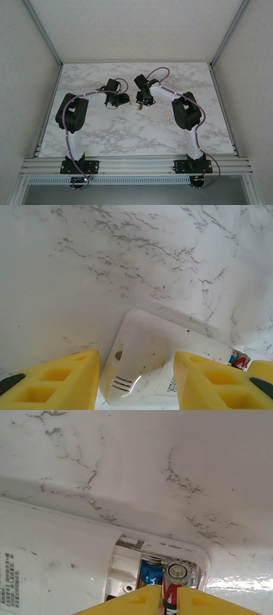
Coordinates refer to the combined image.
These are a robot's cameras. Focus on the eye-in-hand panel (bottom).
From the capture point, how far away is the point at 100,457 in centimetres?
11.0

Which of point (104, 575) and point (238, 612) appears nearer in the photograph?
point (238, 612)

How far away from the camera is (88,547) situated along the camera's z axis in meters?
0.104

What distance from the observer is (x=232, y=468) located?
3.81 inches

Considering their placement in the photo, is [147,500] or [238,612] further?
[147,500]

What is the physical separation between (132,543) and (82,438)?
45 mm

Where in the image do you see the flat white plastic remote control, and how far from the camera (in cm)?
(46,553), 11.1 cm

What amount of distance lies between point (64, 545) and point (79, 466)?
0.031 m

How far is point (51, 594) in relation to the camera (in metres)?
0.117

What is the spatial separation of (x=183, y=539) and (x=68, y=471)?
54 mm

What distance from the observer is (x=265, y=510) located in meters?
0.098

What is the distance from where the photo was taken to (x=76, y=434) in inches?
4.33

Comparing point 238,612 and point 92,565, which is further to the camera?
point 92,565

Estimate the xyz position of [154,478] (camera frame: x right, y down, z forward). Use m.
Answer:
(0.007, -0.013, 0.107)

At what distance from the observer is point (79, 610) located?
11.6 cm

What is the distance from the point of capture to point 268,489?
0.095 meters

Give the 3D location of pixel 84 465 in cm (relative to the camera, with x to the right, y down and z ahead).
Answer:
(-2.0, -1.9, 11.4)
